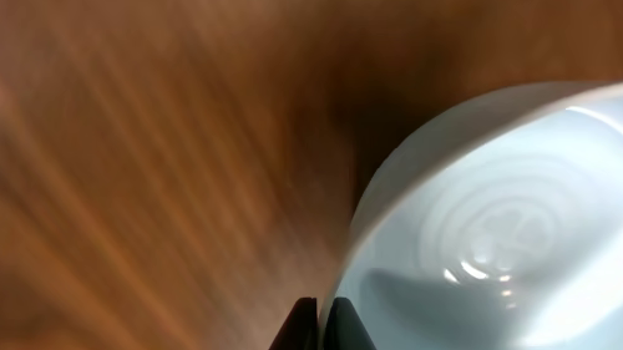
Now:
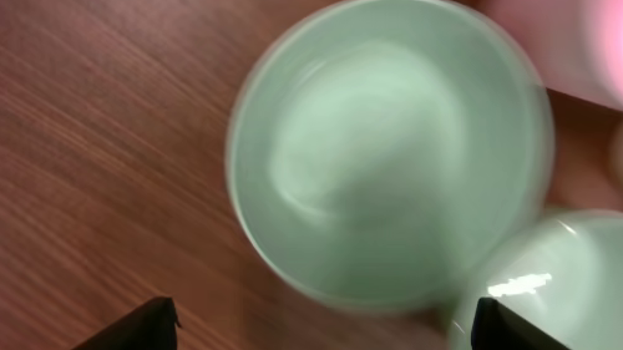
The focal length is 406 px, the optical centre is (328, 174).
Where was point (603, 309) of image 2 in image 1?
out of view
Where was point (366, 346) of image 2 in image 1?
out of view
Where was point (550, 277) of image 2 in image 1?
out of view
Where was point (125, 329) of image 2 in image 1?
on the gripper
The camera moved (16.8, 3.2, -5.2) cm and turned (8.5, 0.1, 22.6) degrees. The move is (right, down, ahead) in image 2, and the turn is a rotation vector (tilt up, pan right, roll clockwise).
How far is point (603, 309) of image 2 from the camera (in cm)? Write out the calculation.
Match in image 1: out of view, so can't triangulate
Estimated depth ~ 21.5 cm
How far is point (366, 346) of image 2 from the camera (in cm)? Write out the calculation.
Match in image 1: out of view, so can't triangulate
Estimated depth ~ 22.7 cm
